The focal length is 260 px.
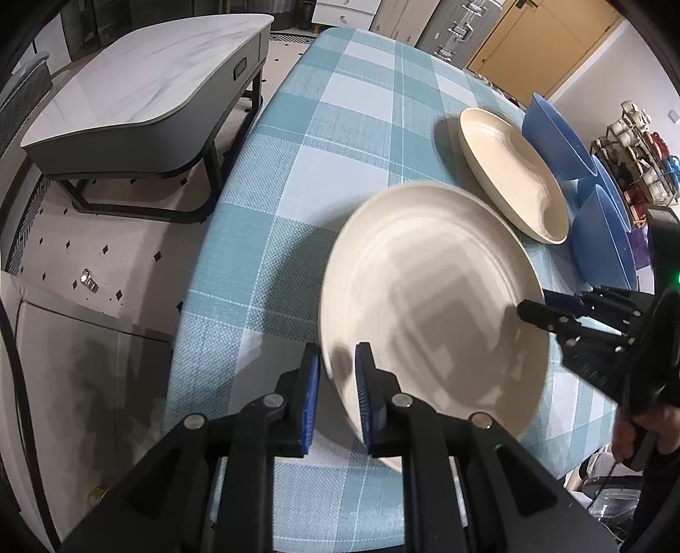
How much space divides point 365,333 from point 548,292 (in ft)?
0.562

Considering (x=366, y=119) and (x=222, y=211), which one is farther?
(x=366, y=119)

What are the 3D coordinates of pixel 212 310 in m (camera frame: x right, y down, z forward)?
(-0.072, 0.016, 0.138)

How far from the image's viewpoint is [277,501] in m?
0.113

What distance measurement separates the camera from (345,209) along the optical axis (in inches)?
7.01

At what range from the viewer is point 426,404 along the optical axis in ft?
0.233

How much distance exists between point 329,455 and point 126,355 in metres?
0.283

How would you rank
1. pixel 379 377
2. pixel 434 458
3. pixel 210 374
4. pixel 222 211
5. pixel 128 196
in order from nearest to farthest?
pixel 434 458, pixel 379 377, pixel 210 374, pixel 222 211, pixel 128 196

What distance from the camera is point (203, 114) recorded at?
1.165ft

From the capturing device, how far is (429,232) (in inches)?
6.69

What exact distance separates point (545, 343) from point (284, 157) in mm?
252

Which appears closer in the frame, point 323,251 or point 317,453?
point 317,453

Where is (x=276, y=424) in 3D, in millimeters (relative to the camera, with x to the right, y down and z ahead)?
(-19, 42, 68)

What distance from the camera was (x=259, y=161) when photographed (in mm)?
173

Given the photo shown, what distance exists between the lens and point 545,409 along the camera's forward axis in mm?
179

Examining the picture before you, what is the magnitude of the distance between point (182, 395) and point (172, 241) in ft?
1.841

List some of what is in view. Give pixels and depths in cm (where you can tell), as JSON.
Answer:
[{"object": "grey marble-top low table", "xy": [140, 98]}, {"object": "cream plate", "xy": [429, 298], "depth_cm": 16.2}, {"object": "teal checked tablecloth", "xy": [323, 141], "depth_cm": 19.3}]

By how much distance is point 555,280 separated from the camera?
0.750ft
